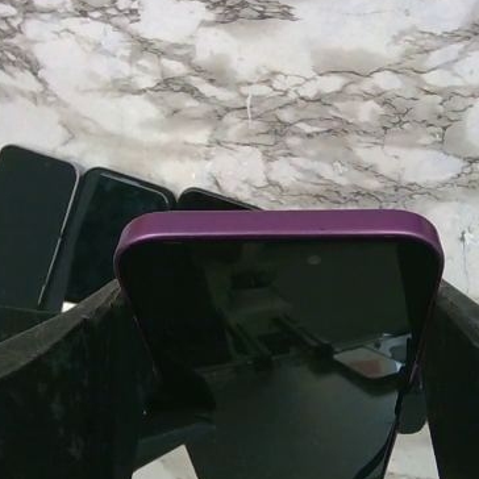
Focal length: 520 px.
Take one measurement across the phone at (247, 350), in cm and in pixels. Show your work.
True size: about 6.8 cm
Opposite edges: (150, 350), (419, 350)
Size in the image = 419 - 150 = 269 px
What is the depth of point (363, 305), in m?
0.118
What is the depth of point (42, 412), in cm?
8.1
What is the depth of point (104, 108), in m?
0.396
